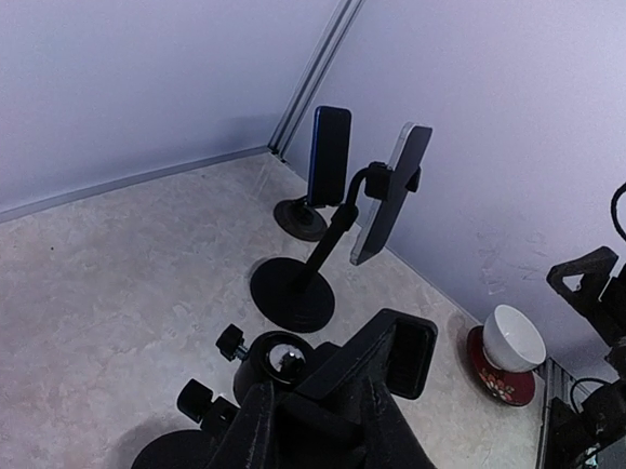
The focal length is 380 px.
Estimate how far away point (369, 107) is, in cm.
71.4
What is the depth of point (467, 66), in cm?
59.6
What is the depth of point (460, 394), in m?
0.463
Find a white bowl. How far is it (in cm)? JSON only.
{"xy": [522, 358], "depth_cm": 46.6}
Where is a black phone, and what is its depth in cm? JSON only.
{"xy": [325, 177], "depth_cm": 55.4}
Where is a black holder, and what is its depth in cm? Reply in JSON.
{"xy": [289, 290], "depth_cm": 46.9}
